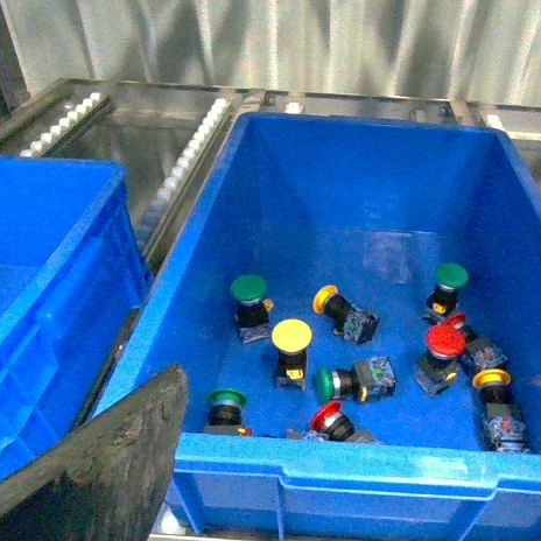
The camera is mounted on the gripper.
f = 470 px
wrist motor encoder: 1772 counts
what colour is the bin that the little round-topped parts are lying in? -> the bin is blue.
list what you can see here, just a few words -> blue bins, push buttons, rollers, gripper finger, pale curtain-like backdrop
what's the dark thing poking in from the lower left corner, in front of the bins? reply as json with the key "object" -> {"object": "gripper finger"}
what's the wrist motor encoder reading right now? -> the wrist motor encoder reads 1772 counts.
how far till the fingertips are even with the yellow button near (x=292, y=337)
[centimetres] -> Approximately 30.0cm
